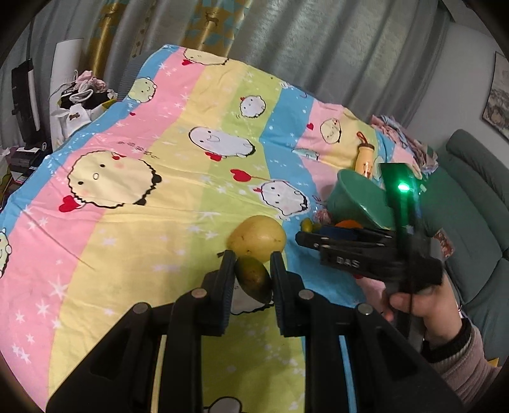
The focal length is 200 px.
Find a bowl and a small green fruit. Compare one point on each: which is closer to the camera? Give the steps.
Bowl: at (356, 203), depth ≈ 28.4 cm
Small green fruit: at (253, 280), depth ≈ 10.7 cm
Depths: 10.7 < 28.4
Answer: small green fruit
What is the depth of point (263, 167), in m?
0.423
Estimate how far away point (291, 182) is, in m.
0.420
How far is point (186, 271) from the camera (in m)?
0.187
